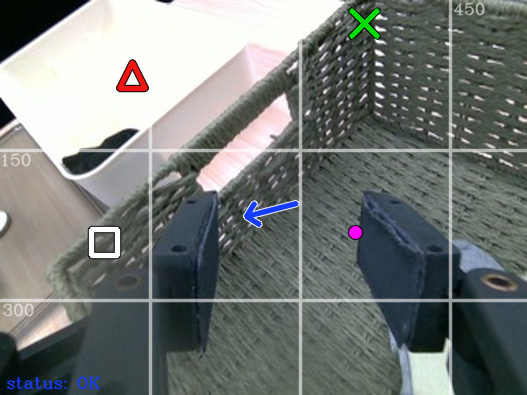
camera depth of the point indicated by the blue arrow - 26 centimetres
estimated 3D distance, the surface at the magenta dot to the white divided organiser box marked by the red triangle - 36 centimetres
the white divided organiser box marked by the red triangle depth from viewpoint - 46 centimetres
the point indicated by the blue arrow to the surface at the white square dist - 11 centimetres
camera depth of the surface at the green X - 25 centimetres
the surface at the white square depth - 18 centimetres
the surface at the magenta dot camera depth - 26 centimetres
